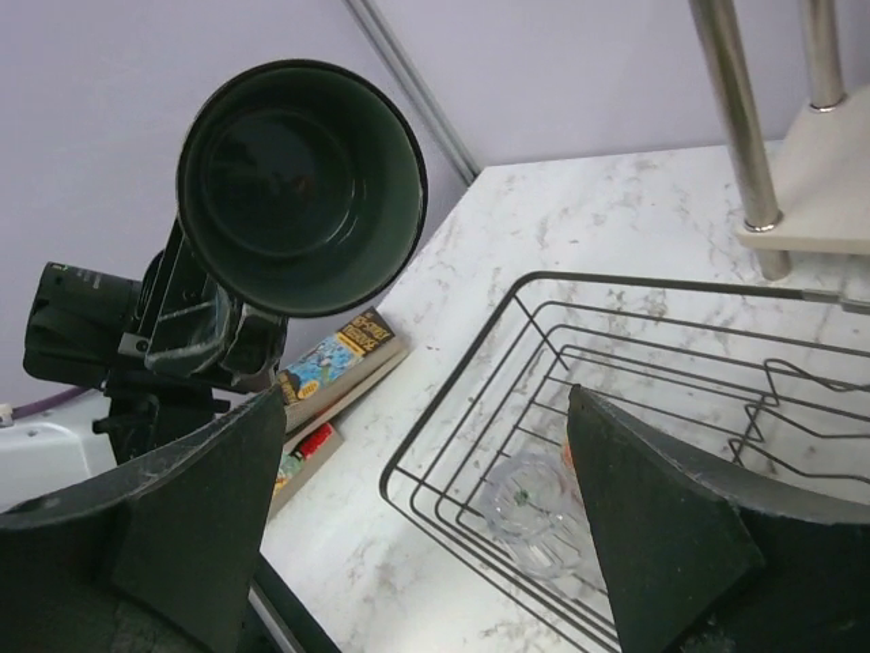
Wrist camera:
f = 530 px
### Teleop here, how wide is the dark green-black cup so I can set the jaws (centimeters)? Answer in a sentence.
Width-wise, the dark green-black cup comes in at 8.8 cm.

